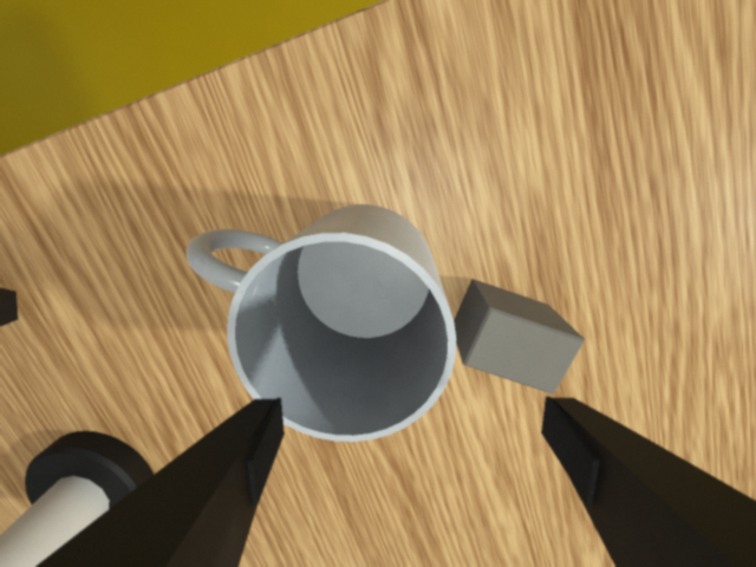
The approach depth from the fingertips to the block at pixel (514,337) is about 66 mm.
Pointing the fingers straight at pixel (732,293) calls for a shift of 199 mm right and 8 mm up.
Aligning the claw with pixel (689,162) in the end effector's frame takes 156 mm right and 82 mm up.
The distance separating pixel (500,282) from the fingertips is 132 mm.
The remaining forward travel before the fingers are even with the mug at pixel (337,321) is 118 mm.
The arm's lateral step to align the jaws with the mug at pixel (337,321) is 38 mm left.
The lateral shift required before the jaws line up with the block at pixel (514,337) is 56 mm right.
